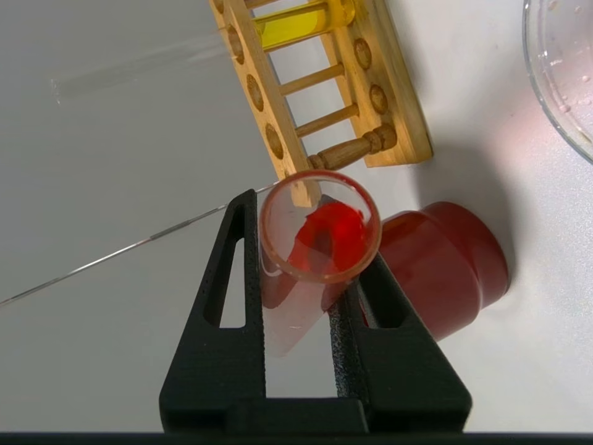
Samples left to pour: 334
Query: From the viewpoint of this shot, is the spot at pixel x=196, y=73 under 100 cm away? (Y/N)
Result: Y
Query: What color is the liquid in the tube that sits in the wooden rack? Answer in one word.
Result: Yellow
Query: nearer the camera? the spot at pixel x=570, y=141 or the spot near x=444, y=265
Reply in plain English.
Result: The spot at pixel x=570, y=141, it seems.
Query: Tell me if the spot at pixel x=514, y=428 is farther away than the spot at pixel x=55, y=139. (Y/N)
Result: N
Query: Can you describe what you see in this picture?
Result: A black gripper holds a clear tube with red liquid in it, near a wooden rack holding a tube of yellow liquid, a dark red rounded object and part of a clear glass dish on a pale surface.
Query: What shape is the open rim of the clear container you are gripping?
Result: Round
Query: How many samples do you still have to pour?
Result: 334 samples
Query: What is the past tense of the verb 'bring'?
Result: Brought
